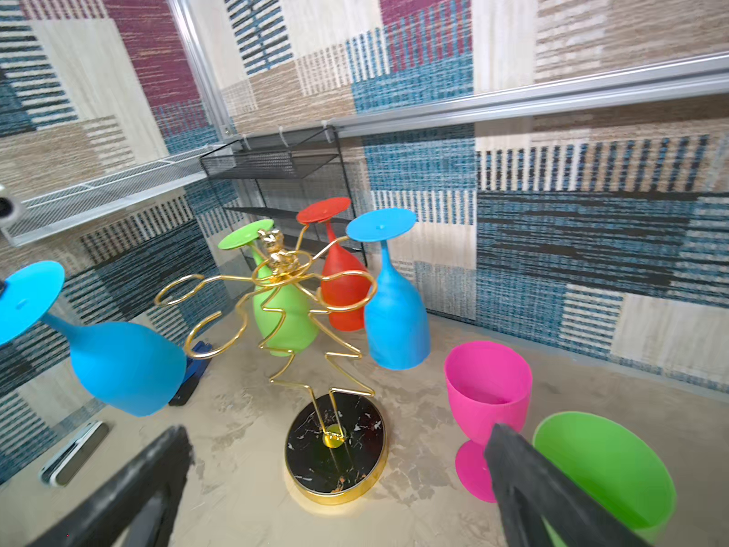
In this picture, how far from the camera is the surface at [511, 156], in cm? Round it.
48

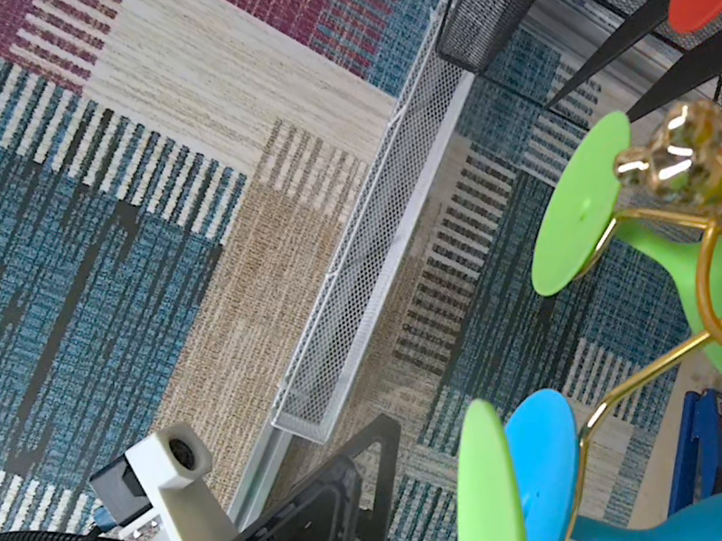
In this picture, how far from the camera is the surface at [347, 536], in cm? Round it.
30

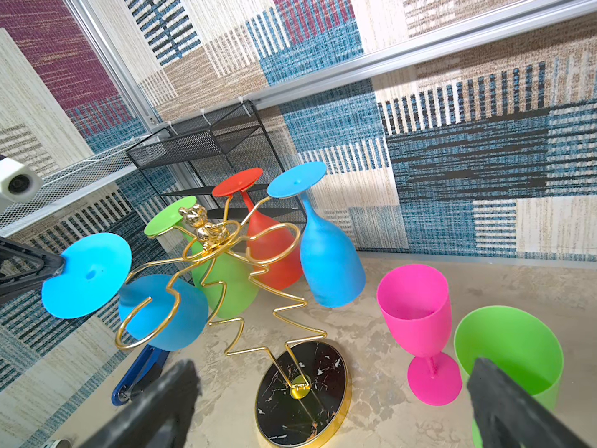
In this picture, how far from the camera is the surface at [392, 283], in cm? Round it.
36

